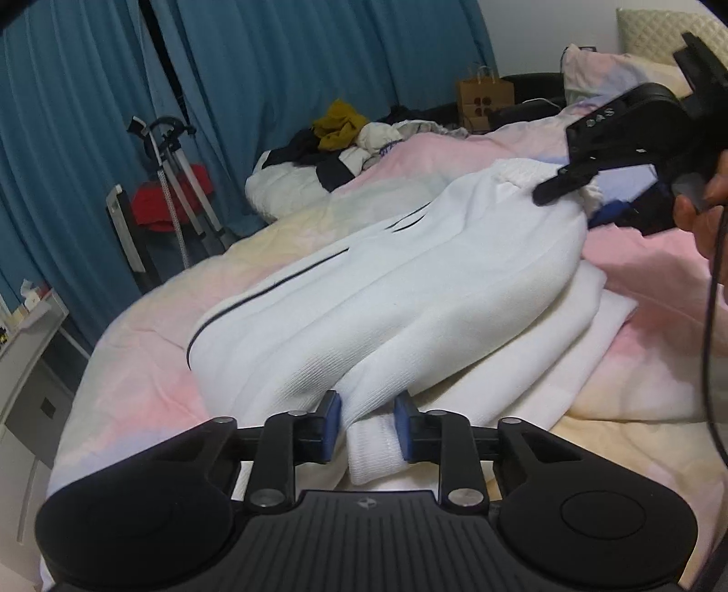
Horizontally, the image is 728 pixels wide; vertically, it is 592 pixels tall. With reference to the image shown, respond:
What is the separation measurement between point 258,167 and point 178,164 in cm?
40.2

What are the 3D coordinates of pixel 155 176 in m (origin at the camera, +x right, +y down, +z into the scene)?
(-1.000, -0.663, 1.248)

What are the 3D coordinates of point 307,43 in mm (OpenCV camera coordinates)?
(-308, -1347, 1239)

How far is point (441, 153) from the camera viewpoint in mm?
598

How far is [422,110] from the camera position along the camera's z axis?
63.51 inches

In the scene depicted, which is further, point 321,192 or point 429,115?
point 429,115

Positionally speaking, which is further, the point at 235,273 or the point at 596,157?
the point at 235,273

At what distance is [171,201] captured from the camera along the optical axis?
45.62 inches

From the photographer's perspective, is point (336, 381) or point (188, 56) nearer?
point (336, 381)

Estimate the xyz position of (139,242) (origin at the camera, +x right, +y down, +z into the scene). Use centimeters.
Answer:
(-84.3, -27.5, 100.9)

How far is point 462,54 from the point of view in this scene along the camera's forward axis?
1.50 metres

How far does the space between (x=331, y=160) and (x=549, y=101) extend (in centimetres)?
95.8

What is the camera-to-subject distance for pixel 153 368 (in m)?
0.39

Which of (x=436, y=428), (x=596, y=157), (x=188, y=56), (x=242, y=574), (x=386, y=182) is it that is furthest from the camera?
(x=188, y=56)

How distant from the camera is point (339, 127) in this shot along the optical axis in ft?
3.97

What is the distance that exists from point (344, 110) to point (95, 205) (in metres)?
1.27

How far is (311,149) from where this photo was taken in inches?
49.79

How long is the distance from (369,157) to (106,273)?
1407 millimetres

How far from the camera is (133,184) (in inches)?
48.33

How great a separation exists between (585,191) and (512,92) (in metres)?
1.68

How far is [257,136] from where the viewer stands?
1.38m

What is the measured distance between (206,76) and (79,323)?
1.44m

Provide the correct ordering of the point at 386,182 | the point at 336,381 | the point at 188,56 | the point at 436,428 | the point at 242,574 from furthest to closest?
the point at 188,56 > the point at 386,182 > the point at 336,381 > the point at 436,428 > the point at 242,574
